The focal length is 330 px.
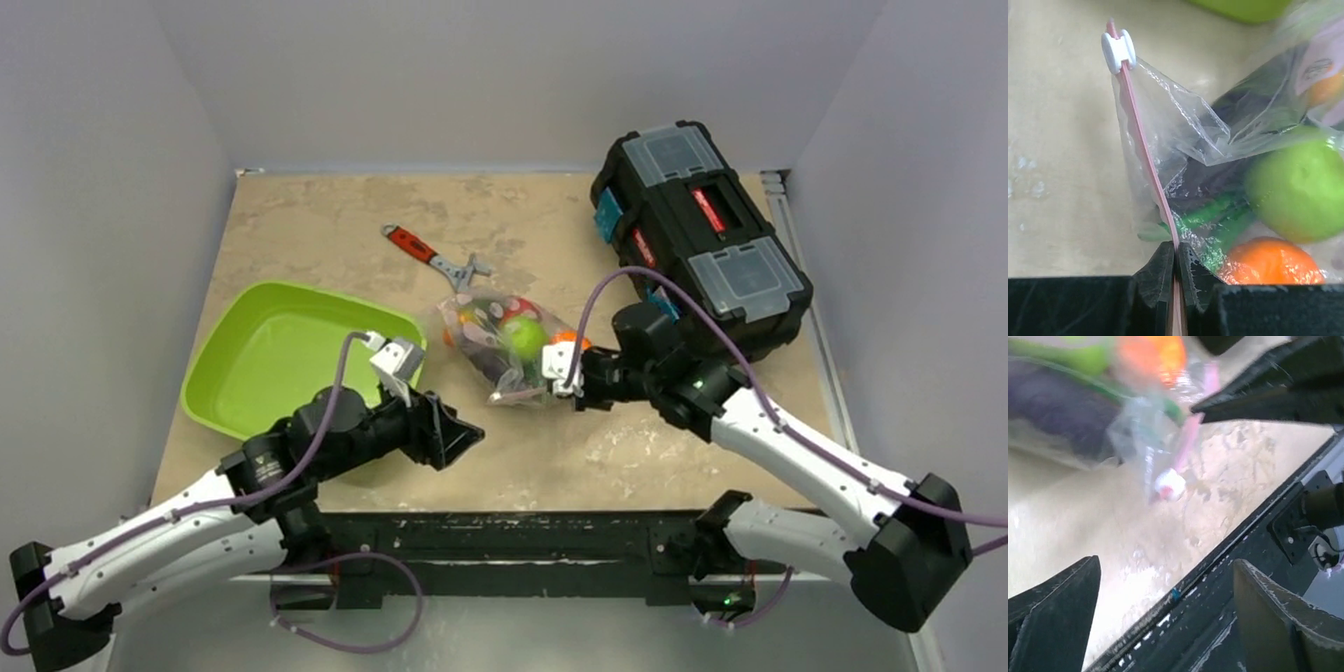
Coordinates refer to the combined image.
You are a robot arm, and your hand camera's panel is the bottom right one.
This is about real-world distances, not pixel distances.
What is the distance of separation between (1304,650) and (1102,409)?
21.9 cm

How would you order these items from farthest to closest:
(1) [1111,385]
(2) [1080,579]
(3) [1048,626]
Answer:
(1) [1111,385] > (2) [1080,579] > (3) [1048,626]

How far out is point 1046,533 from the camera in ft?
0.947

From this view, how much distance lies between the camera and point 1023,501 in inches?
11.20

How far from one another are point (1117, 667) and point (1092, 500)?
155mm

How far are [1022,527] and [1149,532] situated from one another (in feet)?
0.407

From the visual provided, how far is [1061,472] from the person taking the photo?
310mm

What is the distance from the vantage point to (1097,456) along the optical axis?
266 millimetres

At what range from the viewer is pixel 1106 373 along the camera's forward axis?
239 mm

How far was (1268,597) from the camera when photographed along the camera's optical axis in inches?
3.72

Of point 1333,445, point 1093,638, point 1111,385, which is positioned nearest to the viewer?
point 1111,385

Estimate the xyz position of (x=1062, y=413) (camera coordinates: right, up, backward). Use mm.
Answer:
(-80, 64, -233)

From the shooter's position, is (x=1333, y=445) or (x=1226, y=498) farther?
(x=1333, y=445)

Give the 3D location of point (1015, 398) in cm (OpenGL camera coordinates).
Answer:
(-10.7, 7.0, -22.1)

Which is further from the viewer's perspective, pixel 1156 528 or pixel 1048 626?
pixel 1156 528

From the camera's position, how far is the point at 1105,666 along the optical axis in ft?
0.946

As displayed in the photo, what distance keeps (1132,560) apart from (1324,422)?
21.8 centimetres

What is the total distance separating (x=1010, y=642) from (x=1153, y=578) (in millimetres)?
271

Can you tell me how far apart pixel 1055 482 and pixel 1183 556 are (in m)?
0.157

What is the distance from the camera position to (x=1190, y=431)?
250 millimetres

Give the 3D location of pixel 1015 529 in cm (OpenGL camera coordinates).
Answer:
(-13.5, -2.1, -27.5)

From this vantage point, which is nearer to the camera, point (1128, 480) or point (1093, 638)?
point (1093, 638)

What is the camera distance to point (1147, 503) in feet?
1.169
